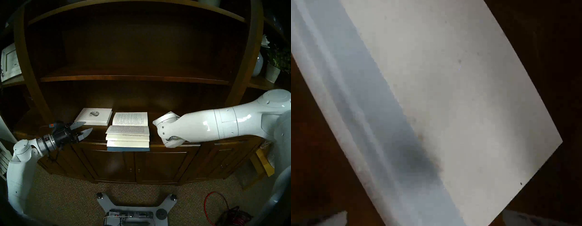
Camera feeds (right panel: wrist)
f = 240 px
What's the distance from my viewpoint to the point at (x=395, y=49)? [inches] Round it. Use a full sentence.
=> Looking through the camera, the point at (x=395, y=49) is about 6 in away.
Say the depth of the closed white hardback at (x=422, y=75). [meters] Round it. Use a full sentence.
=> The z-distance from the camera to the closed white hardback at (x=422, y=75) is 0.16 m.
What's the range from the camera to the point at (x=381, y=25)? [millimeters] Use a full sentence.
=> The point at (x=381, y=25) lies at roughly 160 mm from the camera.
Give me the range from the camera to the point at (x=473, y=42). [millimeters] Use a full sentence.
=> The distance from the camera to the point at (x=473, y=42) is 211 mm.
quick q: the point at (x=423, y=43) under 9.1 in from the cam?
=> yes
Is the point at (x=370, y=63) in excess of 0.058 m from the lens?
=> yes
